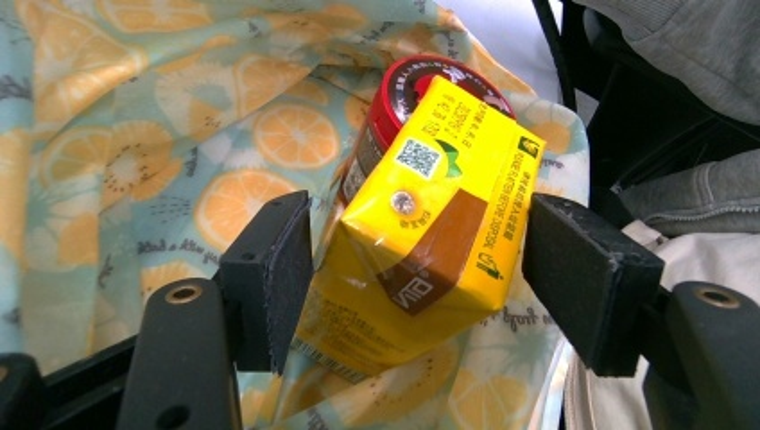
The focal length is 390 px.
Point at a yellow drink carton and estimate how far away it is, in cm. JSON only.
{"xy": [413, 276], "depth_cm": 8.6}
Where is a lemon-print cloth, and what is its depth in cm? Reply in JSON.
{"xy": [183, 103], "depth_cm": 17.2}
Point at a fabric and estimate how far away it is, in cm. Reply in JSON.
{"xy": [692, 36], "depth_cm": 26.1}
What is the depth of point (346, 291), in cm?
9.4
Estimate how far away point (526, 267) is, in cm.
9.7
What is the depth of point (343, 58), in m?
0.236
